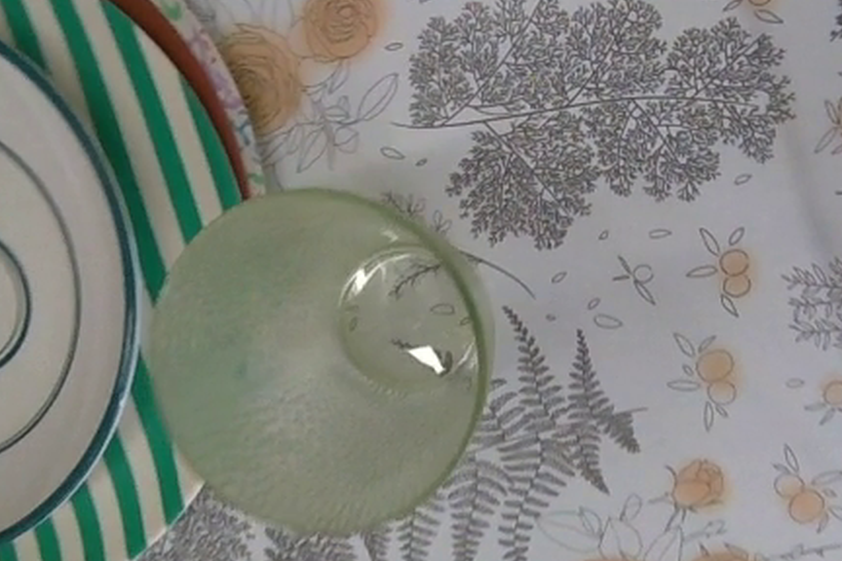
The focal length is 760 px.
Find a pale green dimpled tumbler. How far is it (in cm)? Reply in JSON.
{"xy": [369, 324], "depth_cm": 28.6}
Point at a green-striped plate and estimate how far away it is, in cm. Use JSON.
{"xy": [121, 86], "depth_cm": 26.9}
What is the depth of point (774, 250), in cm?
26.4
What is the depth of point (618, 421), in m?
0.279
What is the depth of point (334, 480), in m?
0.181
